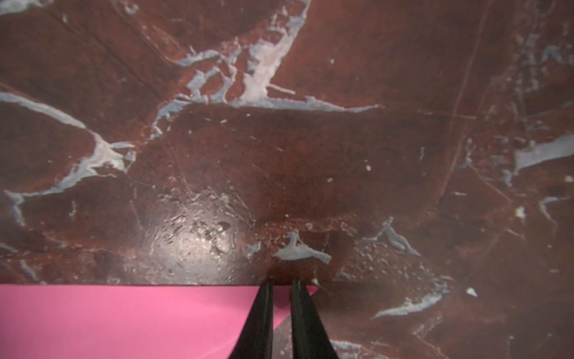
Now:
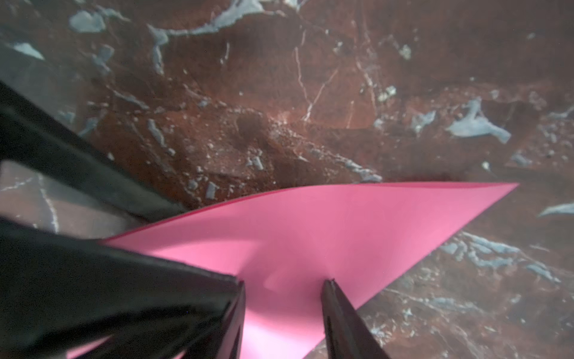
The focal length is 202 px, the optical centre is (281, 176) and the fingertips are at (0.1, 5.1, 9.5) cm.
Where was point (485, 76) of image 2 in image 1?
[297, 212]
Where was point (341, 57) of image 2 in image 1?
[169, 205]
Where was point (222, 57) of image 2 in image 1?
[70, 211]
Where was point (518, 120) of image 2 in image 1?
[335, 245]
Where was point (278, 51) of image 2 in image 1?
[116, 204]
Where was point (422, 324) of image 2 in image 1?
out of view
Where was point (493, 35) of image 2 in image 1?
[297, 181]
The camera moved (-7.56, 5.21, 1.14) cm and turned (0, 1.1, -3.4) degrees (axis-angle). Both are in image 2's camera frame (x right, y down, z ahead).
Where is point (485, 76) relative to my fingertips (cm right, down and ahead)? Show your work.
Same point in image 1: (297, 212)
Lens distortion: small
Corrected for the turn = (297, 212) rotated by (0, -1.1, 3.4) degrees = (291, 213)
Shift in x = 291 - 485 = -194 px
Pixels from centre = 291 - 281 = 10 px
Depth = (focal length × move right - pixels from centre × move ahead) / shift = (202 × (-7.56) - 10 × 1.14) / (-194) = (-1527.12 - 11.4) / (-194) = -1538.52 / (-194) = 7.9 cm
Right of the camera ≈ 8.0 cm
Down from the camera ≈ -3.7 cm
From the fingertips = (right, down, depth) - fingertips = (8.0, -3.7, 7.9) - (0.1, 5.1, 9.5) = (7.9, -8.8, -1.6) cm
Is that point where the fingertips would close? no
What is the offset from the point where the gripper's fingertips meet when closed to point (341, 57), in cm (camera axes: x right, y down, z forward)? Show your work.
Same point in image 1: (169, 205)
Lens distortion: small
Corrected for the turn = (169, 205) rotated by (0, -1.1, 3.4) degrees = (162, 198)
Shift in x = 162 - 341 = -179 px
Pixels from centre = 162 - 281 = -119 px
Depth = (focal length × move right - pixels from centre × move ahead) / shift = (202 × (-7.56) - (-119) × 1.14) / (-179) = (-1527.12 - (-135.66)) / (-179) = -1391.46 / (-179) = 7.8 cm
Right of the camera ≈ 2.3 cm
Down from the camera ≈ -4.3 cm
From the fingertips = (right, down, depth) - fingertips = (2.3, -4.3, 7.8) - (0.1, 5.1, 9.5) = (2.2, -9.4, -1.7) cm
Is that point where the fingertips would close? no
